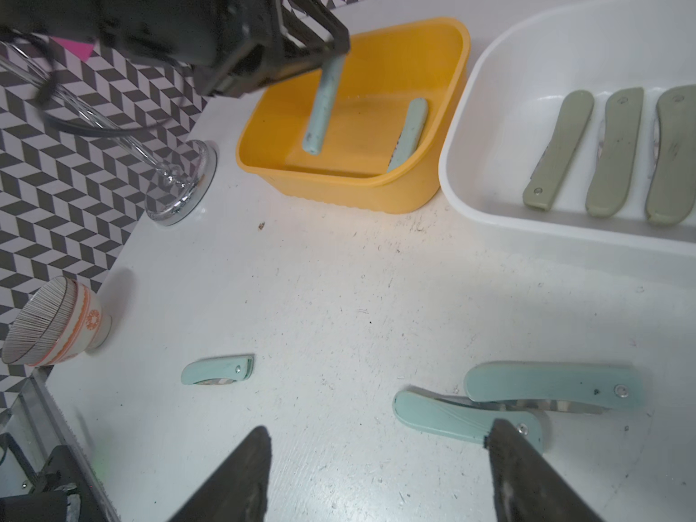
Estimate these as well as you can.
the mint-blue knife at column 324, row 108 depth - 24cm
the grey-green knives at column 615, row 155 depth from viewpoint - 21cm
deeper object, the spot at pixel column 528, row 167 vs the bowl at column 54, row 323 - The bowl at column 54, row 323
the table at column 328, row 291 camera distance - 30cm
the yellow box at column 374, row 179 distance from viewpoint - 25cm
